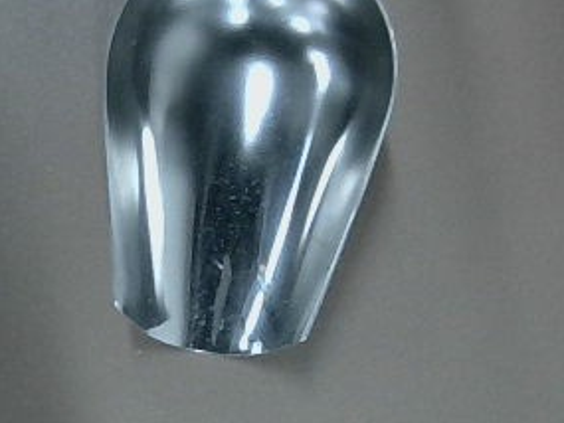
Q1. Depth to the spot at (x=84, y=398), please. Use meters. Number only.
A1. 0.334

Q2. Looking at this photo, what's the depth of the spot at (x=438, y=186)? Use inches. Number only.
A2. 13.9

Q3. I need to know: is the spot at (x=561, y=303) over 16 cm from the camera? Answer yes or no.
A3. Yes.

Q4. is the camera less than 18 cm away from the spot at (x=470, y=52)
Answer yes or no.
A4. No.

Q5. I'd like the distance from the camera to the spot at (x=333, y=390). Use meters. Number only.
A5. 0.343

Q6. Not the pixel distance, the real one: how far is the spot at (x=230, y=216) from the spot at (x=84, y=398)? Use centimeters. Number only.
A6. 8.9

